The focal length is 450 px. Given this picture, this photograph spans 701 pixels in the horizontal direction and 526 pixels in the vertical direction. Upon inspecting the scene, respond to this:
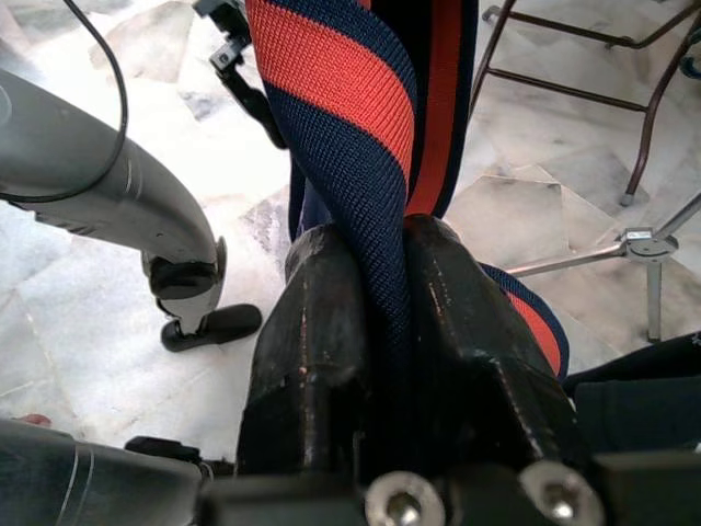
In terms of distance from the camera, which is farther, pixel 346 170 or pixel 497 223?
pixel 497 223

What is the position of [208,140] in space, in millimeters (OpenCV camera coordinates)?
(-347, -287, 1075)

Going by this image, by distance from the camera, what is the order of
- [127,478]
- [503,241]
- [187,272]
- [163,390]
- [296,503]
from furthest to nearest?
1. [503,241]
2. [163,390]
3. [187,272]
4. [127,478]
5. [296,503]

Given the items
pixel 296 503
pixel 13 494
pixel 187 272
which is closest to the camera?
pixel 296 503

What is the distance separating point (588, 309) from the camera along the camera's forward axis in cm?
97.1

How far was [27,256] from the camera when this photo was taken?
0.920 m

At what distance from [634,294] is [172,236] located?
1.001 m

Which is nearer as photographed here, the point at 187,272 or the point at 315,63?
the point at 315,63

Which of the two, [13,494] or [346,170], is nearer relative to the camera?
[346,170]

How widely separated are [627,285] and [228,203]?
0.933m

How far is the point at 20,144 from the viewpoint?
0.958 ft

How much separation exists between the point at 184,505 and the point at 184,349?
0.506 metres

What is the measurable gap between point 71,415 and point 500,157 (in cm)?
109.6

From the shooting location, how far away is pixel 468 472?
0.059 metres

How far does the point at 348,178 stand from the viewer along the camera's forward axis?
2.74 inches

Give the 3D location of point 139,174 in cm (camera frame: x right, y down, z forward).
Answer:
(-18.1, -7.2, 37.7)

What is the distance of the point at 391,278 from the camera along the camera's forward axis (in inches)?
2.70

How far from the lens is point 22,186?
1.002ft

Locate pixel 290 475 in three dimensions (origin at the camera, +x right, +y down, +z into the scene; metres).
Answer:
(-0.008, 0.030, 0.060)

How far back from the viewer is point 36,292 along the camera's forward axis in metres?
0.888

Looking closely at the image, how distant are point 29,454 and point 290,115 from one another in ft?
1.012

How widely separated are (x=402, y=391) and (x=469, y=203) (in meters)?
1.043

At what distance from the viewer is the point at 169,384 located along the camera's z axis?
0.825 m
